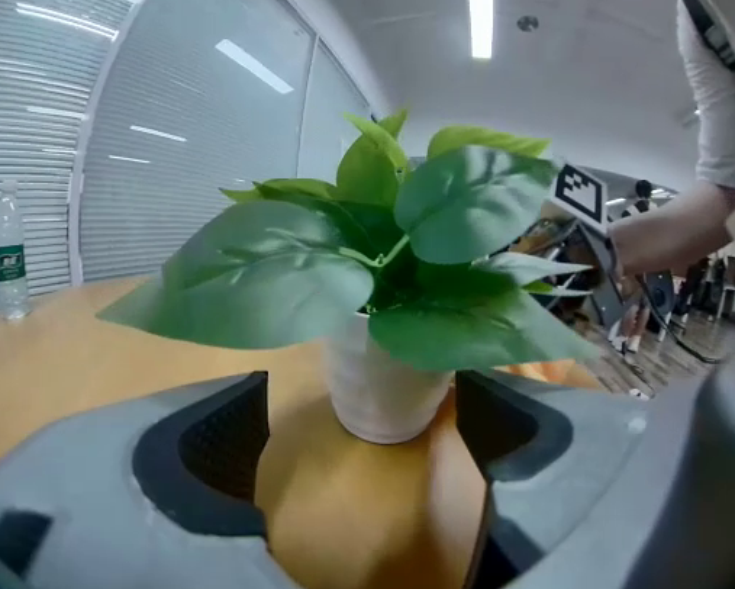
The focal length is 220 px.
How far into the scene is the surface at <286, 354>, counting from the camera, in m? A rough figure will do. 0.24 m.
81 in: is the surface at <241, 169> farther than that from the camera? Nope.
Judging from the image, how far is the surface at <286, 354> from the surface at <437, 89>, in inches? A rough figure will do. About 156 in apart.
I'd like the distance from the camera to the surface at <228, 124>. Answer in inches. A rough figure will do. Roughly 28 in.
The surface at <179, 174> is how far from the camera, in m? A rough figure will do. The camera is 0.61 m from the surface at <179, 174>.
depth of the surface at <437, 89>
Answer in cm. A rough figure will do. Roughly 237 cm from the viewpoint.
